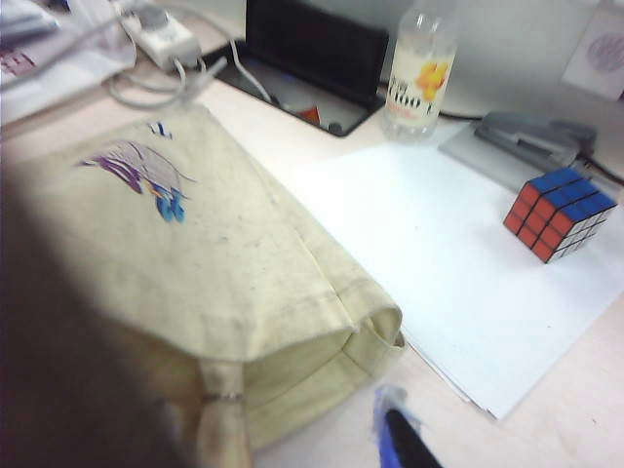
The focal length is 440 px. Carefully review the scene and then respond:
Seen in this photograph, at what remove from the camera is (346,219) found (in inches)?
17.23

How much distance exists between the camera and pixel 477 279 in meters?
0.397

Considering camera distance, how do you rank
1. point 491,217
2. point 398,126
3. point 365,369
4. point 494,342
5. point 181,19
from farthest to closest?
point 181,19
point 398,126
point 491,217
point 494,342
point 365,369

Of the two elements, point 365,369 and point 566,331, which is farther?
point 566,331

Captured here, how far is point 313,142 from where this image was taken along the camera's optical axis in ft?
1.706

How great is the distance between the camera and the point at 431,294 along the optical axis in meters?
0.382

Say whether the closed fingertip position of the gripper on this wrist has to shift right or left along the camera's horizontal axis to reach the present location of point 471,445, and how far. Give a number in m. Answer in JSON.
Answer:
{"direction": "right", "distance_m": 0.113}

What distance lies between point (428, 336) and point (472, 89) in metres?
0.349

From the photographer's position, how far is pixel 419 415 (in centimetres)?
31.2

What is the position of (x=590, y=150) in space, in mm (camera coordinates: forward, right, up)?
(486, 297, 89)

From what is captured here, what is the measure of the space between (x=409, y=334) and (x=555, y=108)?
1.087ft

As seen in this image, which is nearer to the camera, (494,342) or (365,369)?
(365,369)

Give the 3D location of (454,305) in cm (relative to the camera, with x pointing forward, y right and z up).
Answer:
(37.7, 11.6, -6.2)

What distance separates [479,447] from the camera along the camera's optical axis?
0.300 metres

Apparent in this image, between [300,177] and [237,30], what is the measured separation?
1.170 feet

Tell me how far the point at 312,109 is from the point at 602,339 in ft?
1.306

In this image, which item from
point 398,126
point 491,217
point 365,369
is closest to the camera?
point 365,369

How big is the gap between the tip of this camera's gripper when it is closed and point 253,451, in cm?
22.3

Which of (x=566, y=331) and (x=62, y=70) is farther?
(x=62, y=70)

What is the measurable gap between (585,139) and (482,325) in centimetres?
24.5

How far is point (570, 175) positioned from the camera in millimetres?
414

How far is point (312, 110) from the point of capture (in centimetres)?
56.6

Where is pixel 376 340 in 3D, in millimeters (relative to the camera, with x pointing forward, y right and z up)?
(300, 40, -73)

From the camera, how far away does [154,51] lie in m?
0.565

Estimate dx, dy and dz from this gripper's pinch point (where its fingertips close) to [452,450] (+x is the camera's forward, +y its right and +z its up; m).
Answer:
(0.202, 0.099, -0.109)

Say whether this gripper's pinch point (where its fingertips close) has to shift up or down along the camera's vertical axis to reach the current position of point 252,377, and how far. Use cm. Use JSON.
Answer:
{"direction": "down", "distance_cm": 5.8}

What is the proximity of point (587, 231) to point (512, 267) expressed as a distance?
0.074 meters
